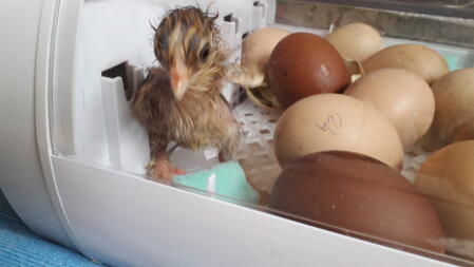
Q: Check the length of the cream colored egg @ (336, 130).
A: I make the cream colored egg @ (336, 130) about 49 mm.
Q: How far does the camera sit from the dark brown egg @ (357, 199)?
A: Approximately 232 mm.
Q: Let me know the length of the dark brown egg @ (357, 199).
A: close to 60 mm
